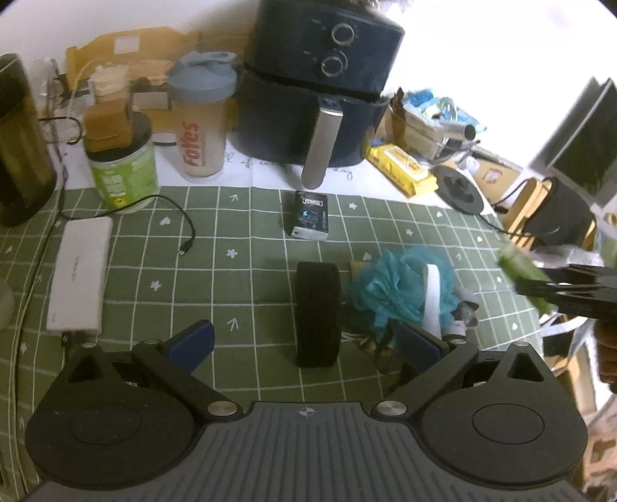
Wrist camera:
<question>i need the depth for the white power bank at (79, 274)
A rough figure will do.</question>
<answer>The camera is 27 cm from the white power bank at (79, 274).</answer>
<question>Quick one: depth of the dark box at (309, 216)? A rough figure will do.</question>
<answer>The depth is 40 cm.</answer>
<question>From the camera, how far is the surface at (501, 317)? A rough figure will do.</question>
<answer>Around 42 cm.</answer>
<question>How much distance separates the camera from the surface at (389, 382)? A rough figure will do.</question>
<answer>Around 32 cm.</answer>
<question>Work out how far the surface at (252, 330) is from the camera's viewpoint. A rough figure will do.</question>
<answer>32 cm, roughly.</answer>
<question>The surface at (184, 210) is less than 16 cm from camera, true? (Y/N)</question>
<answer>N</answer>
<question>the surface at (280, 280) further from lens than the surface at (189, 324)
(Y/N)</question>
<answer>Y</answer>
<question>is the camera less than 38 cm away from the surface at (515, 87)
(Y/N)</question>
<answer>N</answer>
